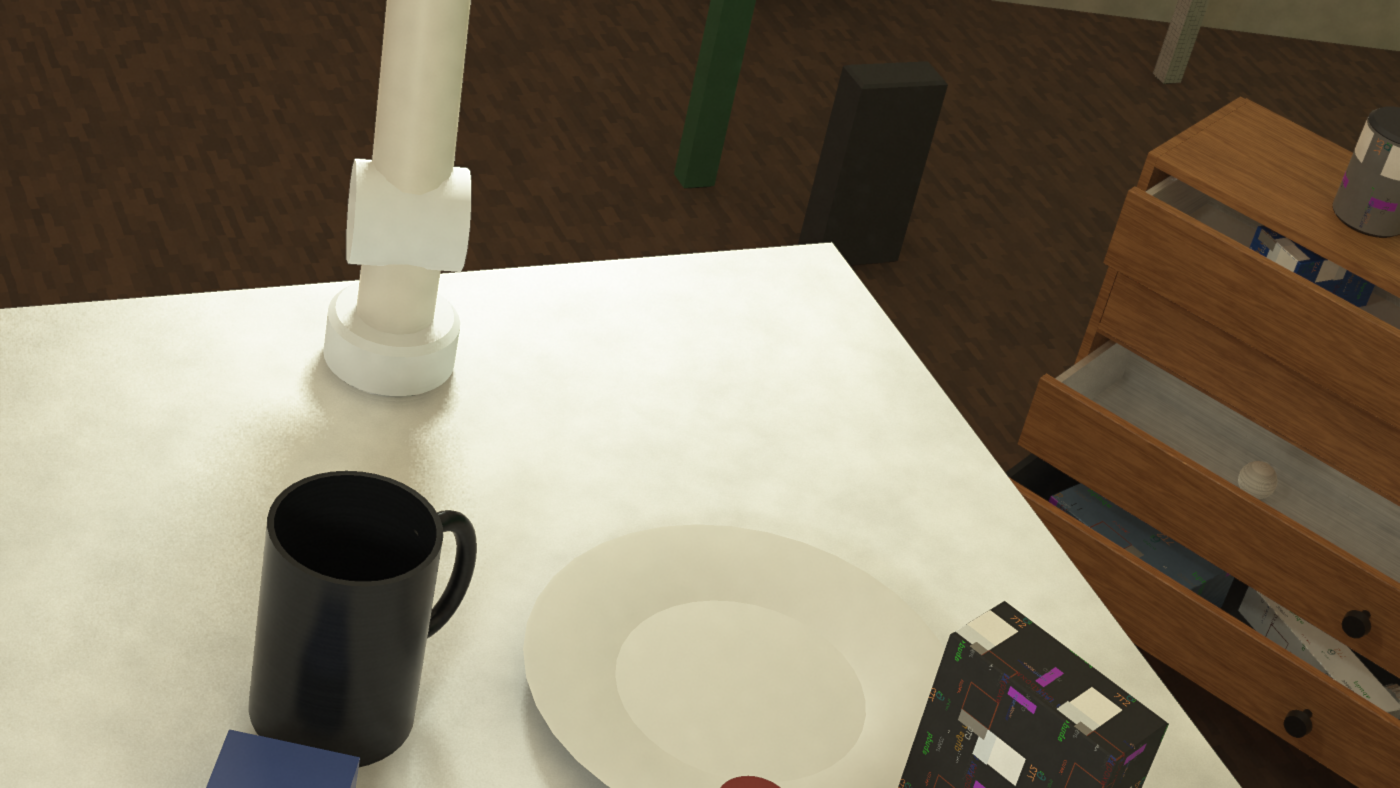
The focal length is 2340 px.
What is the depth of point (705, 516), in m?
1.271
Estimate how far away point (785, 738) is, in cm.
114.0
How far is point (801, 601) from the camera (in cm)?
121.7
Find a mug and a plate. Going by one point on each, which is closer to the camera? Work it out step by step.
Mug: at (345, 632), depth ≈ 102.3 cm
Plate: at (728, 663), depth ≈ 117.5 cm
Depths: 102.3 < 117.5
Closer: mug
